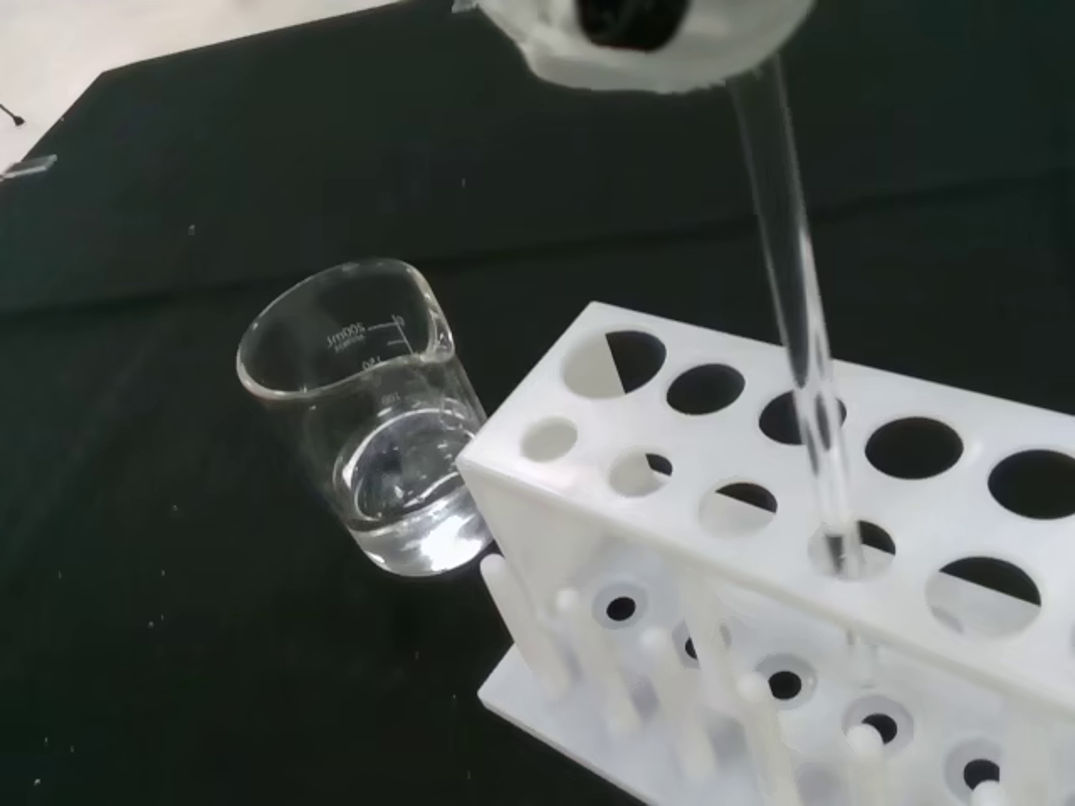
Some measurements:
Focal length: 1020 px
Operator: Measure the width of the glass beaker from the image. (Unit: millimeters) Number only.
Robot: 65
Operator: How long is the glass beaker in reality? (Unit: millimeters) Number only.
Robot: 114
